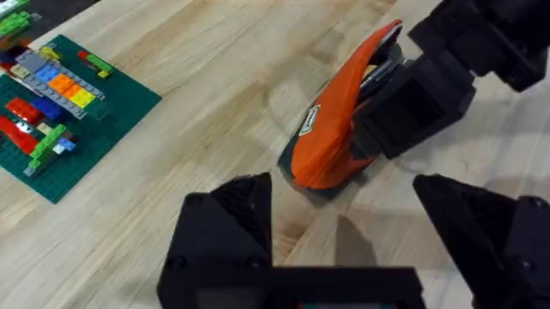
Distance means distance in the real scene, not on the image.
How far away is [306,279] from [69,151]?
0.336 meters

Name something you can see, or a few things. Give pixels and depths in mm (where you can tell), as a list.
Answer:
- baseplate [60,112]
- bag [331,129]: 293 mm

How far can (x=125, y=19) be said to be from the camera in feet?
1.390

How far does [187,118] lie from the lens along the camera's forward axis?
1.227 feet

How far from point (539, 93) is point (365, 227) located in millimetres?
368

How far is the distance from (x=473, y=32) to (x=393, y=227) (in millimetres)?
234

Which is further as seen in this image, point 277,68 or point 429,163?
point 277,68

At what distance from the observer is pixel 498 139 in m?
0.424

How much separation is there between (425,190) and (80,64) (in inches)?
15.81

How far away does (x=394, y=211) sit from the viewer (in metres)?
0.360

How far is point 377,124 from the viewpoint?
0.224m

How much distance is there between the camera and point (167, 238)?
1.032 feet

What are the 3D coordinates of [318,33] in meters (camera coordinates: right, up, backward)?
(0.068, 0.184, -0.462)

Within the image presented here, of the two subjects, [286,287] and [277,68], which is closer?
[286,287]

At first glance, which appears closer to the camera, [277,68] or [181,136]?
[181,136]

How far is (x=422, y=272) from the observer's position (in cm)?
33.5

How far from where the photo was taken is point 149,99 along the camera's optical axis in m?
0.376

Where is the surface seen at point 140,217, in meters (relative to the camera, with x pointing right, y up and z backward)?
(-0.135, -0.061, -0.319)
